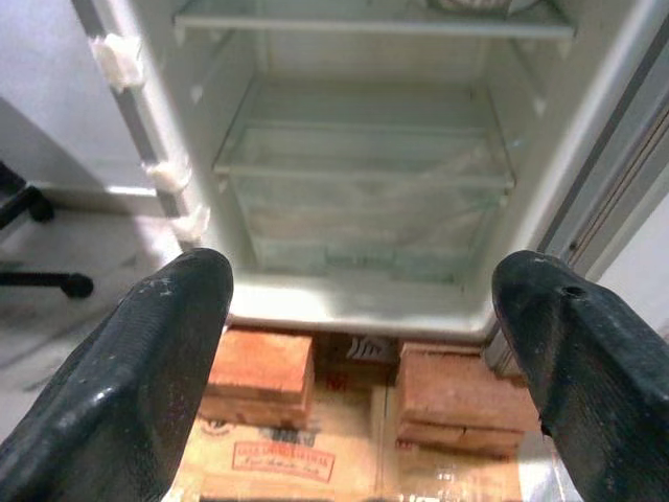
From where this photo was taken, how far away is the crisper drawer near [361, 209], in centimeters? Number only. 58.2
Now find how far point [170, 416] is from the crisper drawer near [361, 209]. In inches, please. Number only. 20.6
